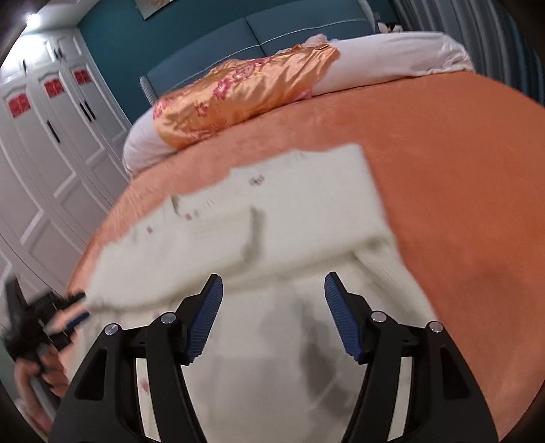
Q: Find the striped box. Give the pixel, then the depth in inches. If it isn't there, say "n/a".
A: n/a
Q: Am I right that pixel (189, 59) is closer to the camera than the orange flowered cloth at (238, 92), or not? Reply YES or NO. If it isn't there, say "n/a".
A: NO.
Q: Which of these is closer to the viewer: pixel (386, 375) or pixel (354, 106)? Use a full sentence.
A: From the camera's viewpoint, the closer of pixel (386, 375) and pixel (354, 106) is pixel (386, 375).
